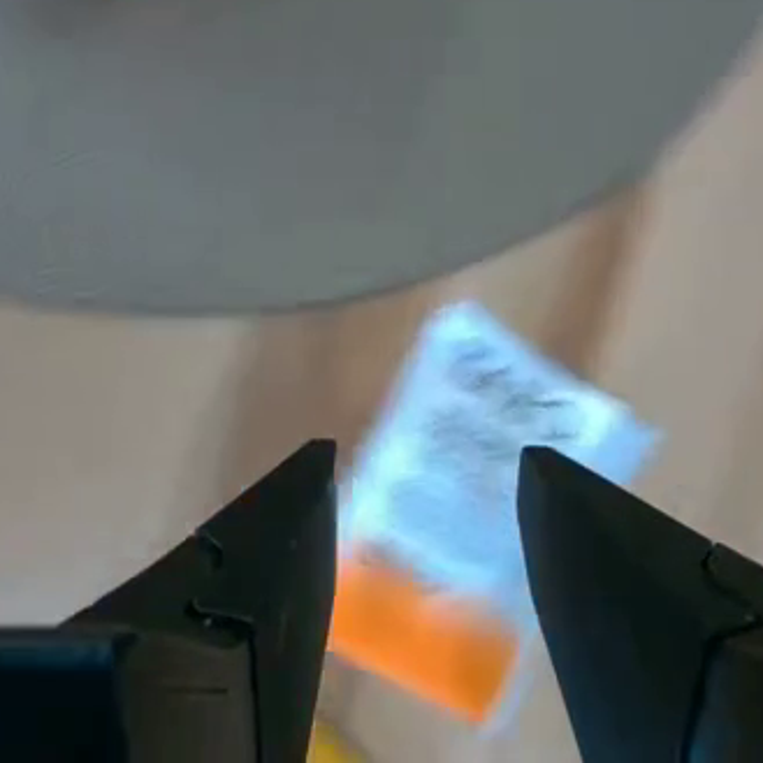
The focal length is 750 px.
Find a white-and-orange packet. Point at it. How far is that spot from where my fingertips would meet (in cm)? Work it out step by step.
Where the fingertips would meet: pixel (446, 483), depth ≈ 11.0 cm
White-and-orange packet: pixel (467, 474), depth ≈ 17.0 cm
Ahead = object depth − fingertip depth = 17.0 − 11.0 = 6.0 cm
Right of the fingertips ≈ 1.0 cm
Down from the fingertips ≈ 0.9 cm
Straight-line distance = √(ahead² + right² + down²) = √(6.0² + 1.0² + 0.9²) = 6.1 cm
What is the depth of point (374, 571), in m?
0.165
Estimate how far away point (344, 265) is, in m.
0.164
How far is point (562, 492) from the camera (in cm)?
8.9
